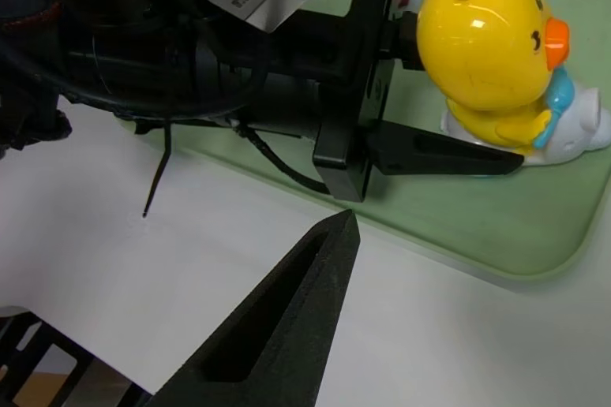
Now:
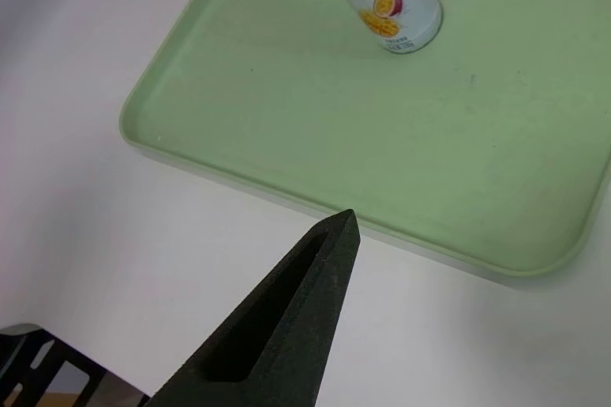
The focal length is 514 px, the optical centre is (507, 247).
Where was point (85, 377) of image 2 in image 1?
[73, 361]
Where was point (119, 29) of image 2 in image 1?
hidden
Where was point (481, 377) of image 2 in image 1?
[479, 378]
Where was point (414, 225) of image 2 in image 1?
[416, 223]
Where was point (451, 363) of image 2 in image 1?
[450, 363]
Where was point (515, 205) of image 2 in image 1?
[518, 207]
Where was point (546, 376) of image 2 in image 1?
[545, 379]
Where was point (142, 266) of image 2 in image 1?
[136, 254]
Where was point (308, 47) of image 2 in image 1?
hidden
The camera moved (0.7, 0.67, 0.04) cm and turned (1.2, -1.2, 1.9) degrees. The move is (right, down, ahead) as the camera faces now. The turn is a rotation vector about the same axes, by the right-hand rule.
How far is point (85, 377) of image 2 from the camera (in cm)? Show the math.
In image 1: (73, 361)
Lens distortion: small
With the camera's turn undone = (73, 361) rotated by (-1.2, 1.2, -1.9) degrees = (93, 384)
Disparity in x = 93 - 85 = 8 px, too small to triangulate
Depth: about 46.5 cm
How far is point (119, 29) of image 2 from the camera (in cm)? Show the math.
In image 1: hidden, so can't triangulate
Depth: about 45.3 cm
